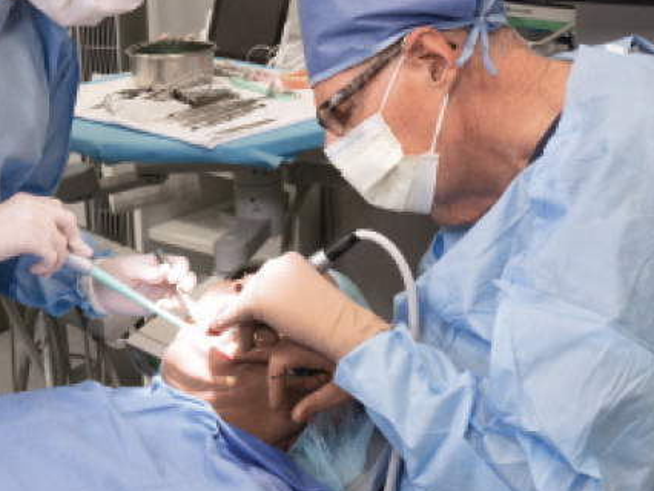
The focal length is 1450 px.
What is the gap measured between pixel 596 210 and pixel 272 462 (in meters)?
0.42

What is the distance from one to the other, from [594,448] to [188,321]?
0.70 metres

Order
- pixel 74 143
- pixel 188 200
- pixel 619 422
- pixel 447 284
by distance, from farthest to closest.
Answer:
pixel 188 200 → pixel 74 143 → pixel 447 284 → pixel 619 422

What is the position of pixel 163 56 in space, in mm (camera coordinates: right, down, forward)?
(-330, -382, 2892)

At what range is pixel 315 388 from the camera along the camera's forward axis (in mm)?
1663

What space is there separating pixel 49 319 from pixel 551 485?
64.2 inches

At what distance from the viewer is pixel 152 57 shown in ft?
9.52

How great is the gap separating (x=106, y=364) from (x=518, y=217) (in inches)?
66.3

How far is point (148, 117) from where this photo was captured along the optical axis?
2.75m

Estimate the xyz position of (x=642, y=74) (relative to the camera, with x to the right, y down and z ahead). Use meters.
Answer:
(0.31, -0.17, 1.42)

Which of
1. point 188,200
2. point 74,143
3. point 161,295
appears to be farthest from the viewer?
point 188,200

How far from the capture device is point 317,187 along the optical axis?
11.1 feet

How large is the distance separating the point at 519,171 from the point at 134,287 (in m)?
0.63

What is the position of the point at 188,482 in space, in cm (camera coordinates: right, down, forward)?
(-14, 23, 141)

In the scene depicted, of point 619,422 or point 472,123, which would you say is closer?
point 619,422

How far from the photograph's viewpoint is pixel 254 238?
282cm

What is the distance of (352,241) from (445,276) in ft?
0.55

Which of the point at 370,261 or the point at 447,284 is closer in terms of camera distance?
the point at 447,284

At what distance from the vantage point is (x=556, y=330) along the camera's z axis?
127 centimetres

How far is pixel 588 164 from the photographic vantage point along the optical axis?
133 centimetres

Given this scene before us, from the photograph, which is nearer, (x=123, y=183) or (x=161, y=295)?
(x=161, y=295)

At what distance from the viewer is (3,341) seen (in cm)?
372

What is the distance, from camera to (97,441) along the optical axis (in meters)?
1.47
